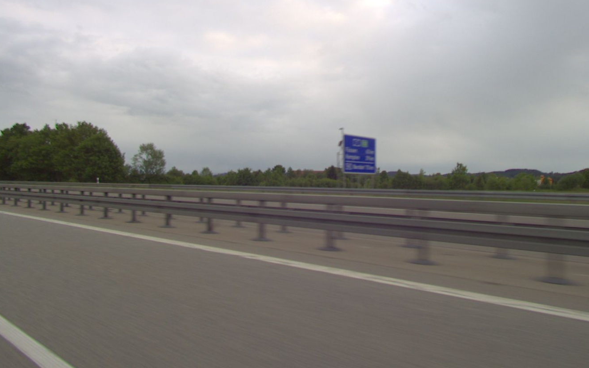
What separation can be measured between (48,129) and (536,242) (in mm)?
86495

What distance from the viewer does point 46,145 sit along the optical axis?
78.3 metres

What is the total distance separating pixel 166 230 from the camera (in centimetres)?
1238

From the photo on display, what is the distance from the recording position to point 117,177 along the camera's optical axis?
215ft

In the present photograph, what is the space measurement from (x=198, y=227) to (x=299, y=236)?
145 inches

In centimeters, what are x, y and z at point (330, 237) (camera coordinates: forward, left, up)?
(1222, -102, -143)

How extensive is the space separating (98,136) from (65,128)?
18.8 meters

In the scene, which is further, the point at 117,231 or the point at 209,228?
the point at 209,228

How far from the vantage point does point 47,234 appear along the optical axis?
11.6 meters

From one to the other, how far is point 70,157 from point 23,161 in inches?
602

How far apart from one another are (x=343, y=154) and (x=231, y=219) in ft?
65.1

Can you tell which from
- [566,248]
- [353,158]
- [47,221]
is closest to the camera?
[566,248]

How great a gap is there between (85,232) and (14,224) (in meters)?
3.96

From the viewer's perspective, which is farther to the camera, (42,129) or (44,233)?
(42,129)

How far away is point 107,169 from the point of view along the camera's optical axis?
210 ft

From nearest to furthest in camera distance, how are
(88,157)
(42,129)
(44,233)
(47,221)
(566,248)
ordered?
(566,248), (44,233), (47,221), (88,157), (42,129)

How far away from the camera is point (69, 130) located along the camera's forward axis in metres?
71.9

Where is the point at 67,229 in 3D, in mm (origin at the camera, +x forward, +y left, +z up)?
(12741, 6364, -1234)

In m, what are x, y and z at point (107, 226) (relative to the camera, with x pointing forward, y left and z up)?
(13.54, 5.58, -1.21)

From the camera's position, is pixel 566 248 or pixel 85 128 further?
pixel 85 128

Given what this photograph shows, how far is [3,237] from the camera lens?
445 inches

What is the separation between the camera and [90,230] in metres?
12.4

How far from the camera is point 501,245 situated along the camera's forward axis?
20.2ft
